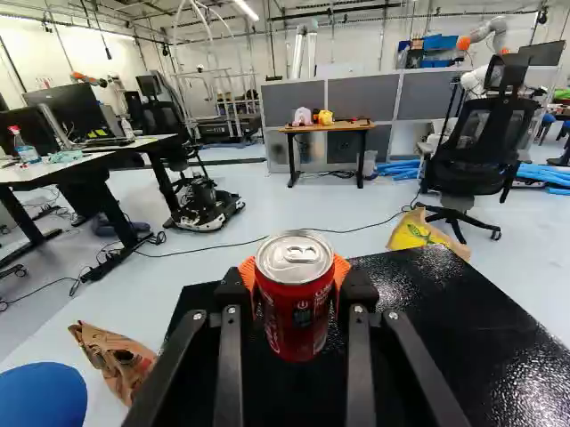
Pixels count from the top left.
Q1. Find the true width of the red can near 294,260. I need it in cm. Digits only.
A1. 4.7

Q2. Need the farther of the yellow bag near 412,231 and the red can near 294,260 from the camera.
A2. yellow bag

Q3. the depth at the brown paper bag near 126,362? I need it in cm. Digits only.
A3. 72.0

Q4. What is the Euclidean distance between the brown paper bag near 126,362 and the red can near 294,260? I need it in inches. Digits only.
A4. 36.8

